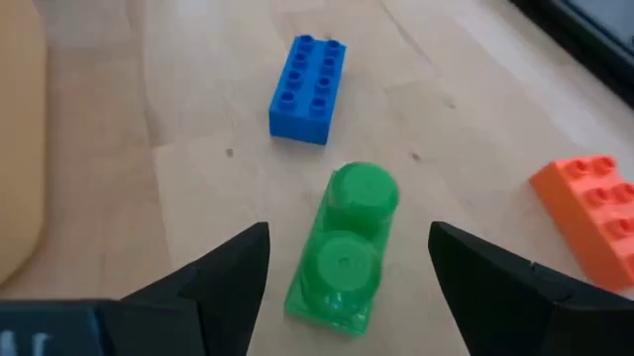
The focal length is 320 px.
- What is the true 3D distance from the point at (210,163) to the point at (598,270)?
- roughly 7.4 inches
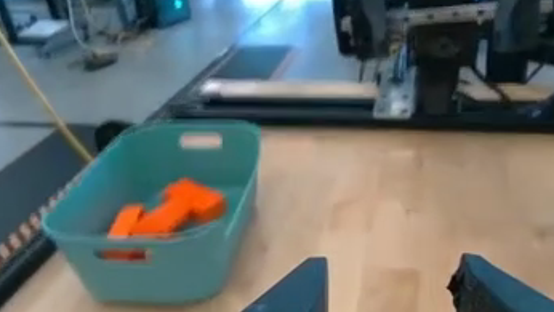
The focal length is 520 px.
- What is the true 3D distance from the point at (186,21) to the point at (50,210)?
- roughly 194.4 inches
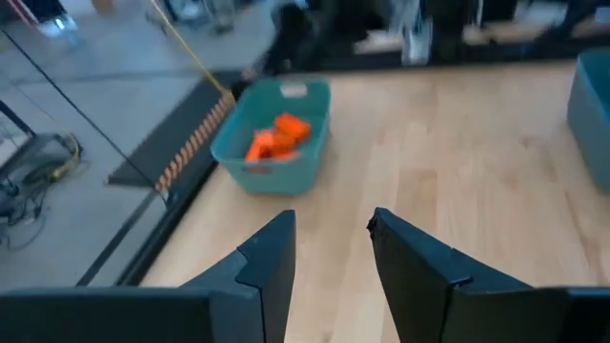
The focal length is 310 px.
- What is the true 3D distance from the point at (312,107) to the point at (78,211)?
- roughly 78.9 inches
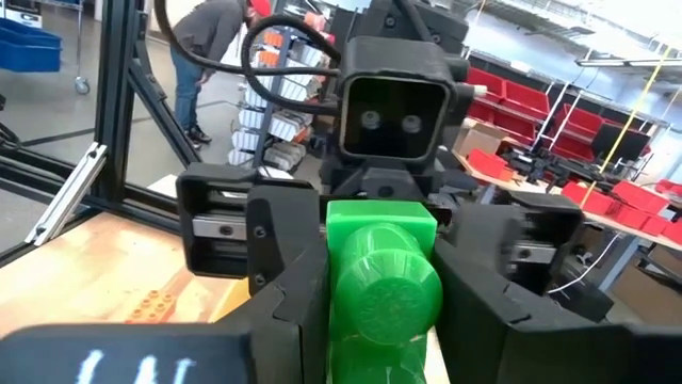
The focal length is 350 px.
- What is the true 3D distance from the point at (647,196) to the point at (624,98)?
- roughly 109.6 inches
